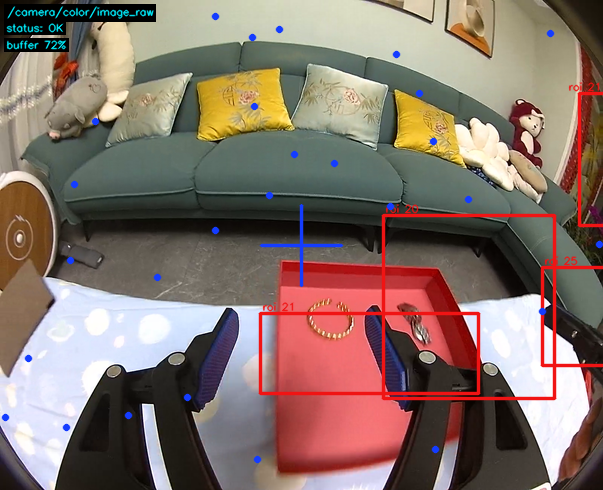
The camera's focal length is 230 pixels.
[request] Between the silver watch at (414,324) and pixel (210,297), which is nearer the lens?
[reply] The silver watch at (414,324), it seems.
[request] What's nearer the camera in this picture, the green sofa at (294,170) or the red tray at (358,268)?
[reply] Should be the red tray.
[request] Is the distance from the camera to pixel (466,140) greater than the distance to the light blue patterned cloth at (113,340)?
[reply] Yes
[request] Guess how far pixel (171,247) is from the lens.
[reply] The camera is 35.1 inches from pixel (171,247).
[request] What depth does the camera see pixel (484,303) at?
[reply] Around 13.0 inches.
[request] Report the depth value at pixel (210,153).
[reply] About 28.7 inches.
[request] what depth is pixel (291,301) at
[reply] Roughly 11.9 inches from the viewpoint.
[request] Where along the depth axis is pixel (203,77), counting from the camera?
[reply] 35.3 inches or so.
